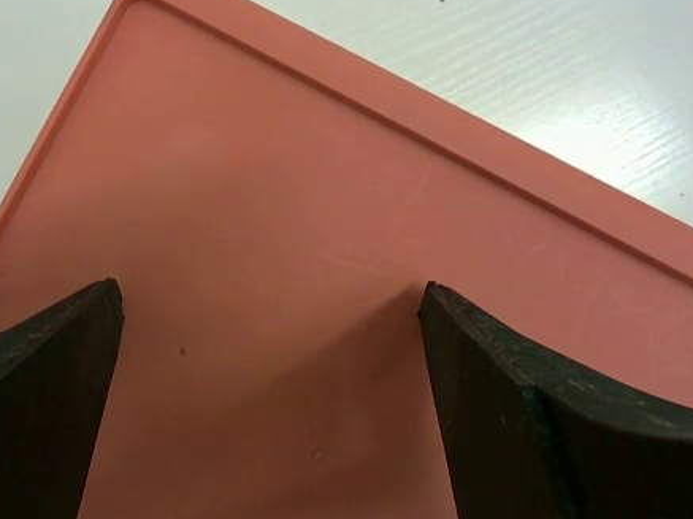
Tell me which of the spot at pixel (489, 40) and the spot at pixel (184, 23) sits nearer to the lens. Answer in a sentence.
Between the spot at pixel (184, 23) and the spot at pixel (489, 40), the nearer to the camera turns out to be the spot at pixel (184, 23).
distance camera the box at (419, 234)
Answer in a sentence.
The distance between the lens and the box at (419, 234) is 0.157 m.
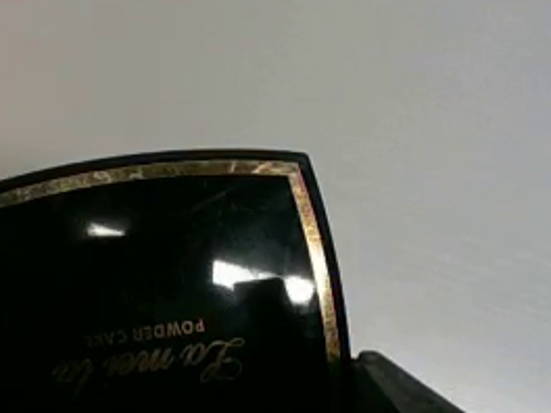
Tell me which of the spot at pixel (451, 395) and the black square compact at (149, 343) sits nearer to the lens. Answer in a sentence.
Between the black square compact at (149, 343) and the spot at pixel (451, 395), the nearer to the camera turns out to be the black square compact at (149, 343).
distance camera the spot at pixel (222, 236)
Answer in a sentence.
The distance between the lens and the spot at pixel (222, 236) is 0.127 m.
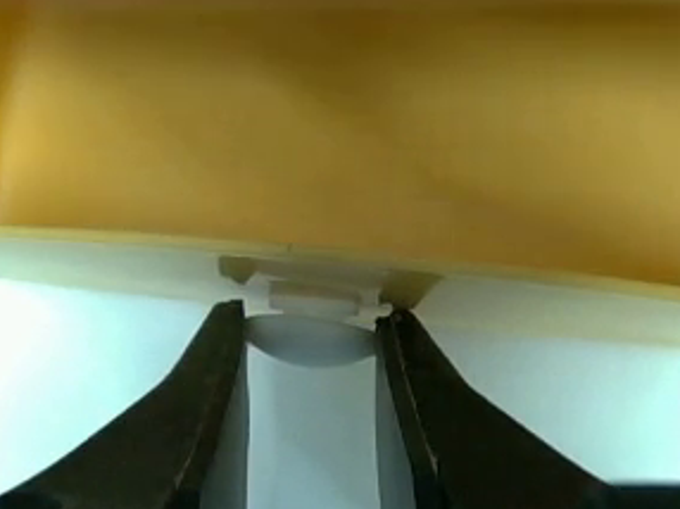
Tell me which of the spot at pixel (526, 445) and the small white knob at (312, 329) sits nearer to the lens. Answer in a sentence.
Between the small white knob at (312, 329) and the spot at pixel (526, 445), the nearer to the camera turns out to be the spot at pixel (526, 445).
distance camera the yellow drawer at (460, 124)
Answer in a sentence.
The distance between the lens and the yellow drawer at (460, 124) is 0.180 m.
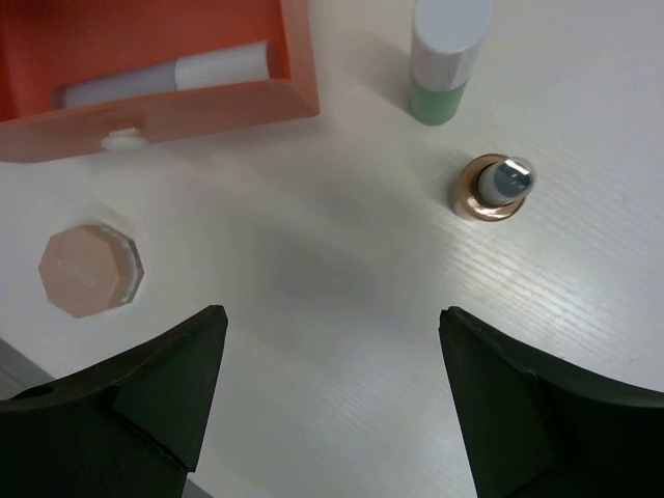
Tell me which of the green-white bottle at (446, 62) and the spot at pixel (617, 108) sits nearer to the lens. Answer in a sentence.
Between the spot at pixel (617, 108) and the green-white bottle at (446, 62), the nearer to the camera turns out to be the green-white bottle at (446, 62).
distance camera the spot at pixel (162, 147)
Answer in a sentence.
The distance between the lens and the spot at pixel (162, 147) is 0.301 m.
